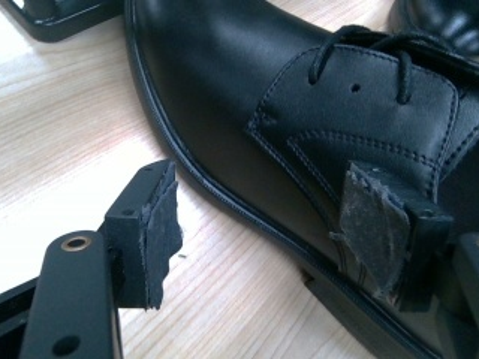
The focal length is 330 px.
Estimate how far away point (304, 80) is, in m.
0.13
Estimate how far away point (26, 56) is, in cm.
19.2
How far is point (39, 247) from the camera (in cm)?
15.3
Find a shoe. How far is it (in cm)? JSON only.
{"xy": [348, 130], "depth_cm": 12.1}
